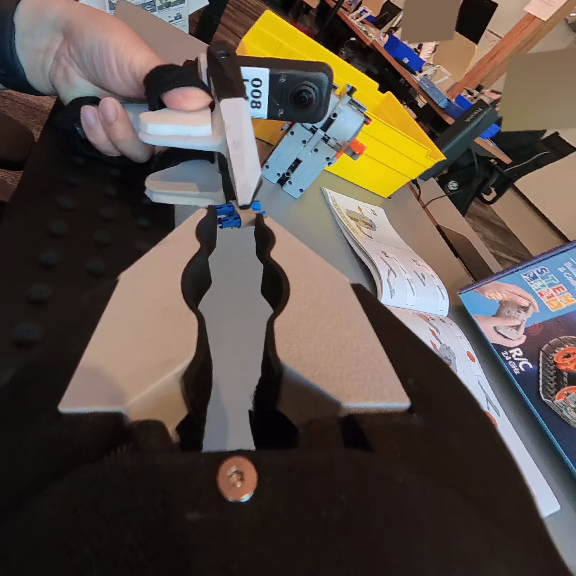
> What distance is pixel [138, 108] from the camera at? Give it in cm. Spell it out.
twenty centimetres
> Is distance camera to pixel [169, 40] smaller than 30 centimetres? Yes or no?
no
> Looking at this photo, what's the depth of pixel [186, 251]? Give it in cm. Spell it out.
ten centimetres
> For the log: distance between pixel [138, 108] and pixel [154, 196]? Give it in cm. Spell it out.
seven centimetres
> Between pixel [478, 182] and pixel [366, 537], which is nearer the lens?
pixel [366, 537]
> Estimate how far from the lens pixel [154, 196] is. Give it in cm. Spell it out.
nineteen centimetres
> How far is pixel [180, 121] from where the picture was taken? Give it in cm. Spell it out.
sixteen centimetres
